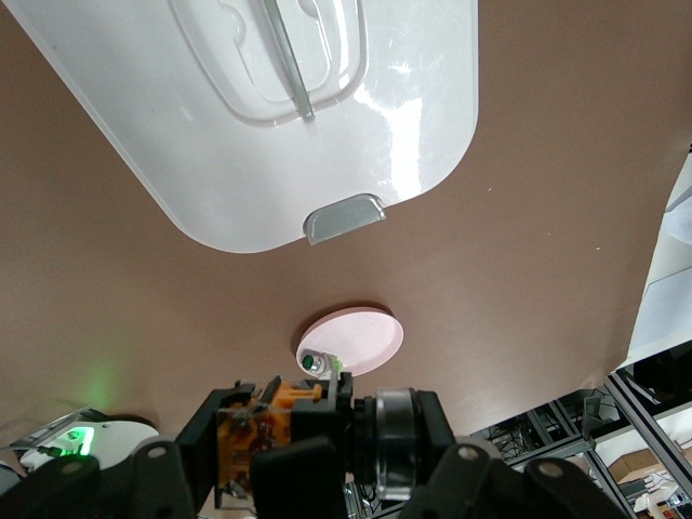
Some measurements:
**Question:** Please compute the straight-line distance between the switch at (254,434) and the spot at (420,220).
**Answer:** 18.2 inches

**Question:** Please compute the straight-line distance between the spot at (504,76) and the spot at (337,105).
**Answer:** 10.7 inches

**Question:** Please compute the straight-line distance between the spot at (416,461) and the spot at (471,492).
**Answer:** 1.6 inches

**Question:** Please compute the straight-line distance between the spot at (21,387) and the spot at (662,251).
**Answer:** 42.8 inches

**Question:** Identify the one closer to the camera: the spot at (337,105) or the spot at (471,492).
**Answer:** The spot at (471,492)

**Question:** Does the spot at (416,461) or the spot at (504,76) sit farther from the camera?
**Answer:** The spot at (504,76)

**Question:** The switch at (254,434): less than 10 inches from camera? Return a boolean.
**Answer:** True

